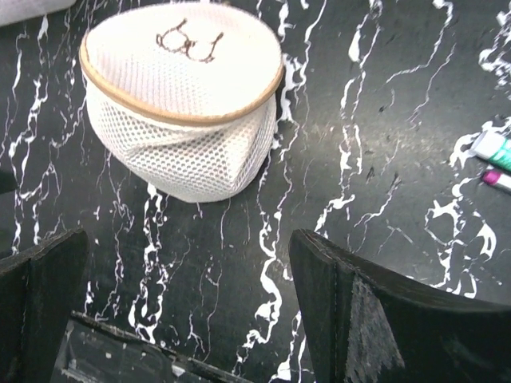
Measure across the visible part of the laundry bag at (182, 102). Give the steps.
True span ≈ 15.4 cm
Edges: (88, 114), (274, 92)
Span in pixels = √((274 − 88)² + (114 − 92)²) = 187 px
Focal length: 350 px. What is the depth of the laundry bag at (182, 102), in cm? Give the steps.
Depth = focal length × true span ÷ span in pixels = 350 × 15.4 ÷ 187 = 28.8 cm
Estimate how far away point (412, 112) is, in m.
0.291
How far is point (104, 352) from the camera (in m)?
0.421
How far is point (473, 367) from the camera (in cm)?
5.5
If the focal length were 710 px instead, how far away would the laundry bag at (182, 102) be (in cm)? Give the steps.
Depth = focal length × true span ÷ span in pixels = 710 × 15.4 ÷ 187 = 58.5 cm
